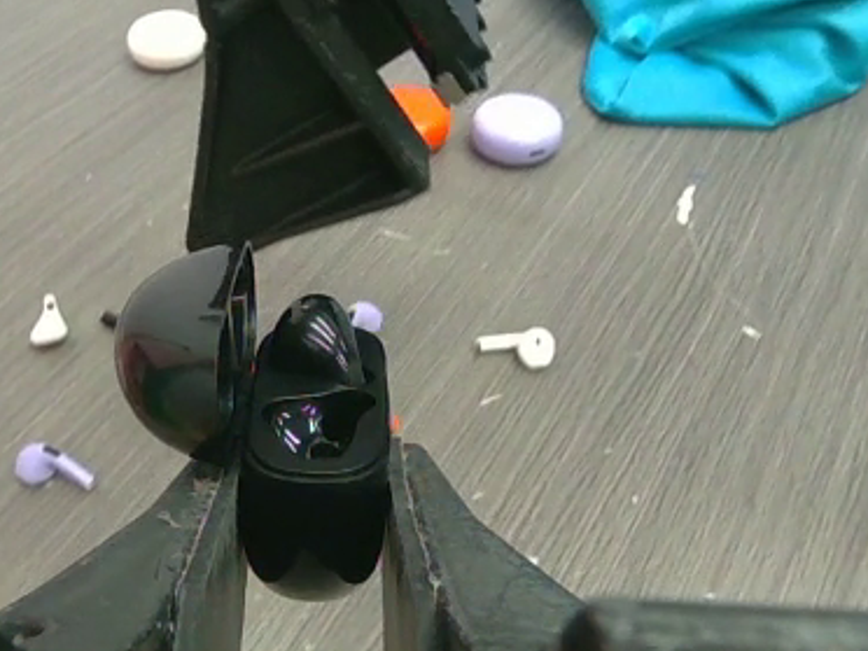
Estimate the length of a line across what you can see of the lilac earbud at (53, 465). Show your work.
True size: about 2.8 cm
Opposite edges: (15, 464), (85, 467)
Size in pixels = sqrt((85 - 15)^2 + (467 - 464)^2) = 70 px
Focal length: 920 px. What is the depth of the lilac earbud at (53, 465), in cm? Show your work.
Depth = focal length * true size / size in pixels = 920 * 2.8 / 70 = 36.8 cm
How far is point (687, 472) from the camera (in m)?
0.353
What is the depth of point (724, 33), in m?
0.524
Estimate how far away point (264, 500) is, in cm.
11.9
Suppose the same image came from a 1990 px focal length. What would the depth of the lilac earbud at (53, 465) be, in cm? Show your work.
Depth = focal length * true size / size in pixels = 1990 * 2.8 / 70 = 79.6 cm
